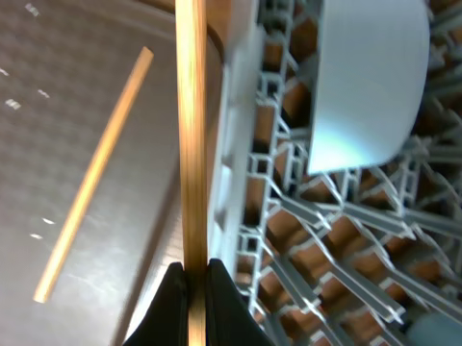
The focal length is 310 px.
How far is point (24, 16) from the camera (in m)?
0.264
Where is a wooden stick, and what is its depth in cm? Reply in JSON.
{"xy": [143, 62], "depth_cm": 26.7}
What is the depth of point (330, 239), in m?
0.276
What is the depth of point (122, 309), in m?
0.282
